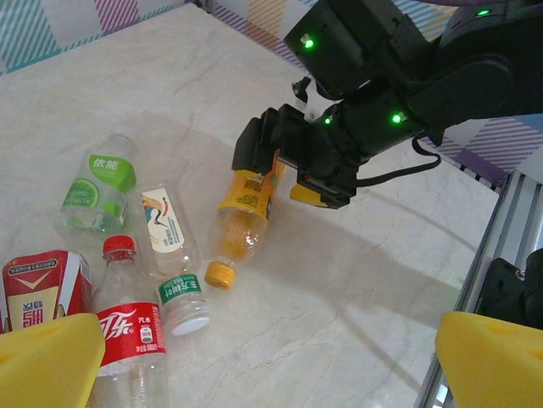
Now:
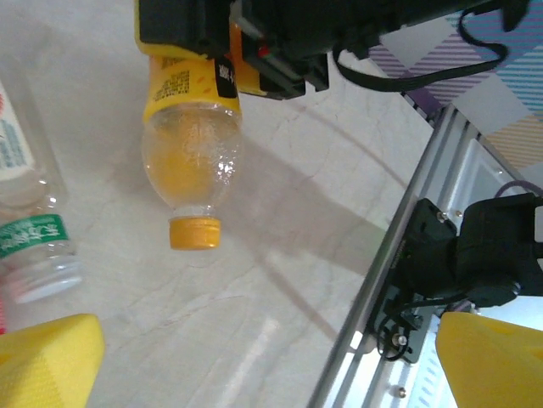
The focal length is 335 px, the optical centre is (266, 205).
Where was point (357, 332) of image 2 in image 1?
[442, 386]
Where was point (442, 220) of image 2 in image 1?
[522, 278]
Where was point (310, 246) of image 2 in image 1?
[385, 303]
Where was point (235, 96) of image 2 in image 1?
moved
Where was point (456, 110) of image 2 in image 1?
[522, 175]
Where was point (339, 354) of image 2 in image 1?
[425, 406]
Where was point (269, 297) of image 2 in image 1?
[351, 346]
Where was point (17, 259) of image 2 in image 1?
[173, 303]
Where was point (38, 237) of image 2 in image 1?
[185, 288]
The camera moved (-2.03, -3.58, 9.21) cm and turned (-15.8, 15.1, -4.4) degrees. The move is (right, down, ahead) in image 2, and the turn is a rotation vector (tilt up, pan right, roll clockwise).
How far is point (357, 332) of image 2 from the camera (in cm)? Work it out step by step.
Same point in image 1: (442, 386)
Lens distortion: small
With the camera's turn undone = (442, 386) rotated by (15.8, -15.1, 4.4) degrees = (321, 277)
Shift in y = 277 - 332 = -55 px
Pixels from centre = 277 - 205 = 72 px
Depth = (focal length * move down - pixels from centre * move ahead) / shift = (335 * (-3.58) - 72 * 9.21) / (-55) = (-1199.3 - 663.12) / (-55) = -1862.42 / (-55) = 33.9 cm
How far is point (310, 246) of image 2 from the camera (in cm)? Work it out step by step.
Same point in image 1: (385, 303)
Lens distortion: small
With the camera's turn undone = (385, 303) rotated by (15.8, -15.1, 4.4) degrees = (285, 210)
Shift in y = 210 - 246 = -36 px
Pixels from centre = 210 - 205 = 5 px
Depth = (focal length * move down - pixels from centre * move ahead) / shift = (335 * (-3.58) - 5 * 9.21) / (-36) = (-1199.3 - 46.05) / (-36) = -1245.35 / (-36) = 34.6 cm
